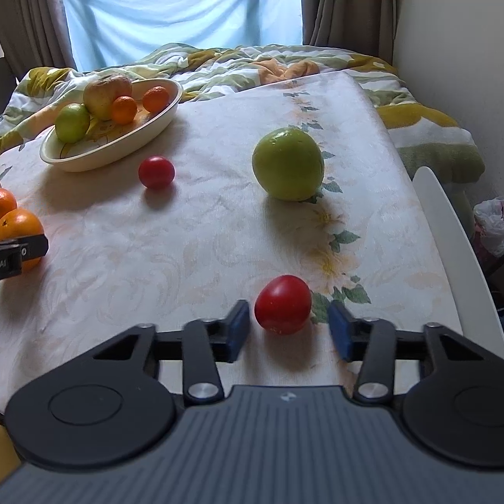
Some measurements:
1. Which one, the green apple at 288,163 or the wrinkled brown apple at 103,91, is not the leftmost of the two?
the green apple
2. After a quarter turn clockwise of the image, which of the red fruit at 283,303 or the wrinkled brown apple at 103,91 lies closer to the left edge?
the red fruit
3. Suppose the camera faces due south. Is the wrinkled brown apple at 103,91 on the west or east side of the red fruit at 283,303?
east
